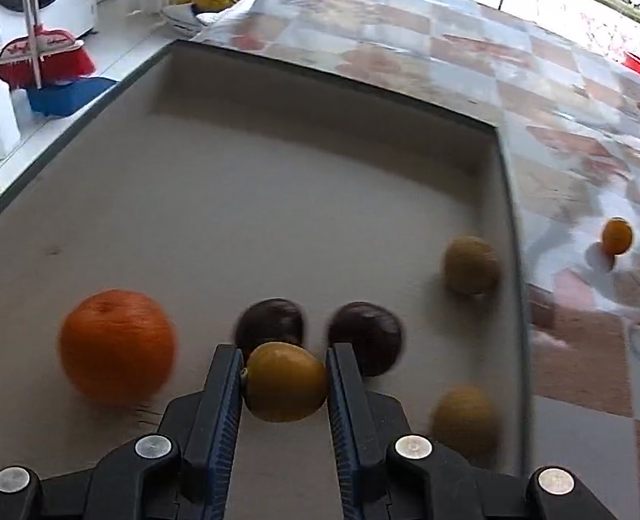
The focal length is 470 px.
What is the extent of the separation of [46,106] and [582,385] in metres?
1.311

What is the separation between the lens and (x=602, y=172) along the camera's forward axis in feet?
1.075

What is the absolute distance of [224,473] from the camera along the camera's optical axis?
82 millimetres

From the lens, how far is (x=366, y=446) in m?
0.084

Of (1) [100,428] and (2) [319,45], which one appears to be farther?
(2) [319,45]

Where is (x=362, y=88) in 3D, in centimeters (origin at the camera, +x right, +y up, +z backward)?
(2.7, 10.1, -26.5)

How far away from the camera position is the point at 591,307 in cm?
22.8

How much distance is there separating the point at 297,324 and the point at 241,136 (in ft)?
0.457

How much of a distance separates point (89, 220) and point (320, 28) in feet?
0.985

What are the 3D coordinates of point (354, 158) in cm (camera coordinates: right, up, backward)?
(2.0, 5.8, -26.5)

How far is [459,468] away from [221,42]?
0.359m

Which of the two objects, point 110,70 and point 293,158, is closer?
point 293,158

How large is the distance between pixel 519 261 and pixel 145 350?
15.2 centimetres

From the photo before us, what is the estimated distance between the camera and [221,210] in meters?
0.219

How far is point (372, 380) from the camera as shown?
0.580ft

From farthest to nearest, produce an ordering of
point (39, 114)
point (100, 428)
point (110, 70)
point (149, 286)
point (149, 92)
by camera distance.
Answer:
point (110, 70), point (39, 114), point (149, 92), point (149, 286), point (100, 428)

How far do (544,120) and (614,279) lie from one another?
0.581 feet

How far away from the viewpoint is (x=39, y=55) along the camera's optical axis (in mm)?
962

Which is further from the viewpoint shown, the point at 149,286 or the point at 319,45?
the point at 319,45

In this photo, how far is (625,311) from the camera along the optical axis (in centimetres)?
23.1

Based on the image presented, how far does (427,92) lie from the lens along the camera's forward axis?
0.344 metres

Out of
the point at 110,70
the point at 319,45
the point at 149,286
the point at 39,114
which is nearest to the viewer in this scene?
the point at 149,286

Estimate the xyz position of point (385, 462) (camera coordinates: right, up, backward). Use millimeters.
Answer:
(13, -37, -80)
